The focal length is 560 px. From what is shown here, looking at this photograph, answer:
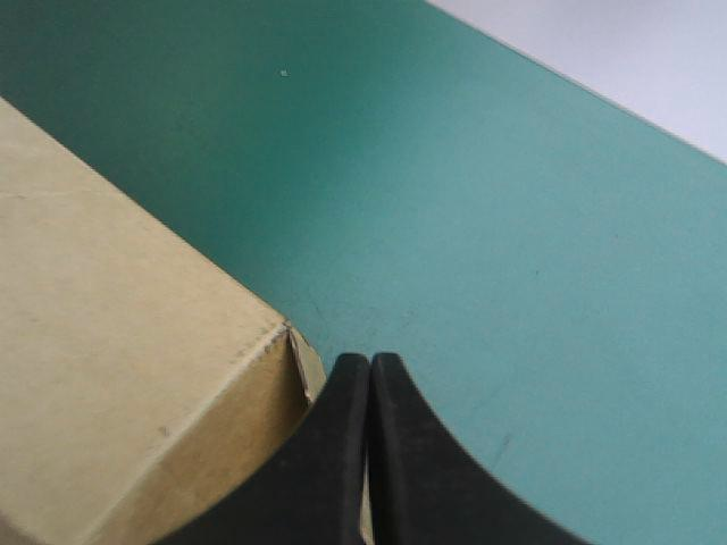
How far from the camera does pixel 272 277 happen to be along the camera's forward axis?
1.516ft

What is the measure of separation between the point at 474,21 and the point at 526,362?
1.188 feet

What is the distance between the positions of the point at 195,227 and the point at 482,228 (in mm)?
248

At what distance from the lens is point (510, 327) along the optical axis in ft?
1.52

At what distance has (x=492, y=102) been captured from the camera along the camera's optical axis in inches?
22.01

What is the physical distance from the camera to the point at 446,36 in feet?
1.93

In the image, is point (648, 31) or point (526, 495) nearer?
point (526, 495)

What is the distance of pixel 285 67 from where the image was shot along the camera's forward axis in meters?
0.55

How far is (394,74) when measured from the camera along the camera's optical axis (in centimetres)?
56.2

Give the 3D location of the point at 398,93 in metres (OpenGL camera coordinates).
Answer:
(0.035, 0.150, -0.553)

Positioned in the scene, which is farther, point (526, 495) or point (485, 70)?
point (485, 70)

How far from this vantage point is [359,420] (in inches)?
3.58

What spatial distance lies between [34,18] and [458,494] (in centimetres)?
62.6

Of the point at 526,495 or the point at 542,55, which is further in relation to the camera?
the point at 542,55

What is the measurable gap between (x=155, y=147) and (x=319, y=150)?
0.14 meters

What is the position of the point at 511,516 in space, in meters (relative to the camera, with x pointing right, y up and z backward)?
(0.017, -0.031, -0.066)

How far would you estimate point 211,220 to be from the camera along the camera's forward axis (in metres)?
0.48
